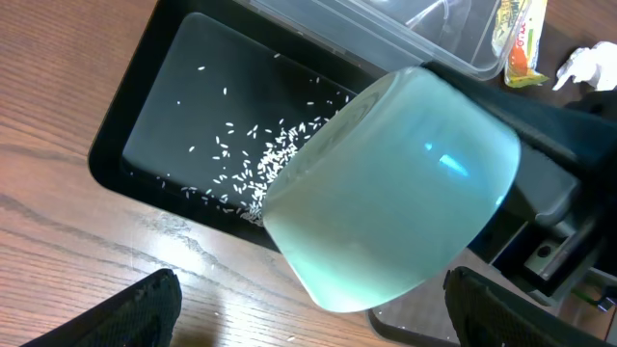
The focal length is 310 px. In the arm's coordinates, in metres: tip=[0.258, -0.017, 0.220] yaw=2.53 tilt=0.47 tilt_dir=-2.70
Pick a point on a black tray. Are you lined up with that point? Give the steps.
Black tray: at (140, 152)
Spot straight below the gripper: (293, 261)
Error right in the image ≈ -0.107 m
Error up in the image ≈ 0.041 m
Image right, in the arm's axes = (cos(yaw), sin(yaw)) = (cos(2.53), sin(2.53)) = (-0.819, 0.574)
Image up, in the arm's axes = (-sin(yaw), cos(yaw)) = (-0.574, -0.819)
Move = error right × image right + error up × image up = -0.107 × (-0.819, 0.574) + 0.041 × (-0.574, -0.819) = (0.064, -0.095) m
Target = tip + move = (0.258, -0.017) + (0.064, -0.095) = (0.322, -0.112) m
Length of the move = √(0.064² + (-0.095)²) = 0.115 m
Lined up (within 0.02 m)? 0.115 ≥ 0.02, so no
